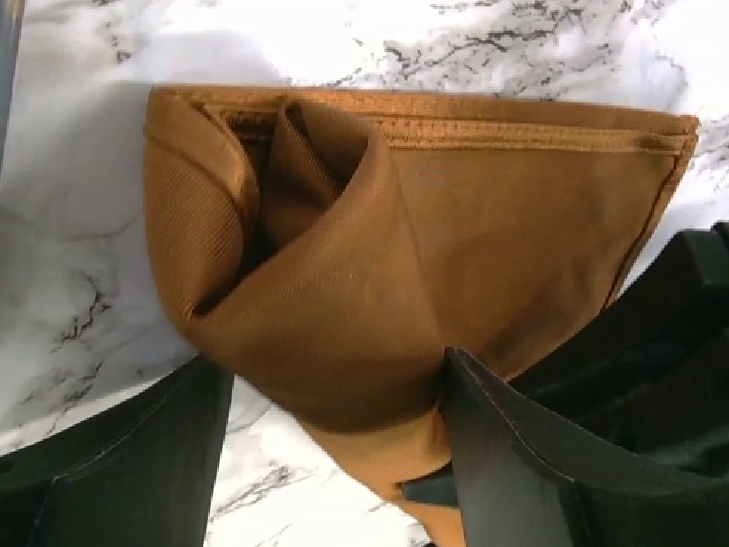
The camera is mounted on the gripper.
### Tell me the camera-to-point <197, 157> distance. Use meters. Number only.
0.108

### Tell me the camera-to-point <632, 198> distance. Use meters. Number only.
0.209

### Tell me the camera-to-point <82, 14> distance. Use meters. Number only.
0.098

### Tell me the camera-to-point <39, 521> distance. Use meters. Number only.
0.060

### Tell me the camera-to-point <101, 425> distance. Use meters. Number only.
0.092

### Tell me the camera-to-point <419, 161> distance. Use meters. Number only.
0.151

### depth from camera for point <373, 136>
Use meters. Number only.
0.112

